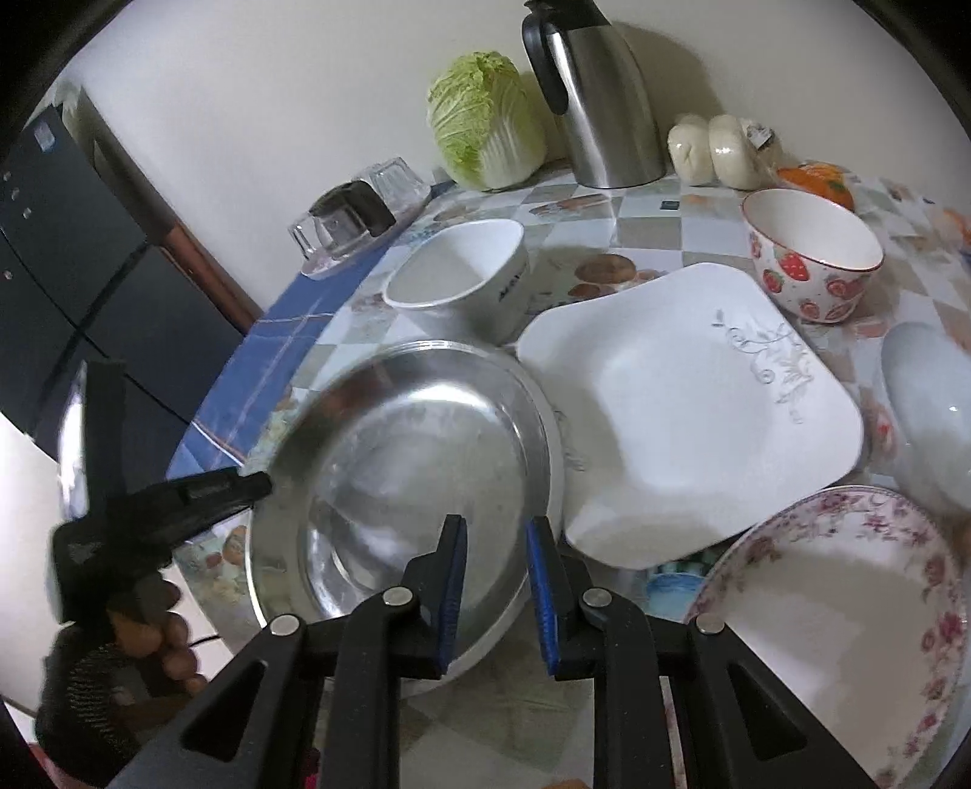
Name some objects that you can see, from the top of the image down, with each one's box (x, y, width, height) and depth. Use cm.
1. white bowl: [382, 219, 147, 126], 32.9 cm
2. white square plate: [516, 263, 347, 306], 18.8 cm
3. round metal tray: [246, 340, 317, 342], 24.8 cm

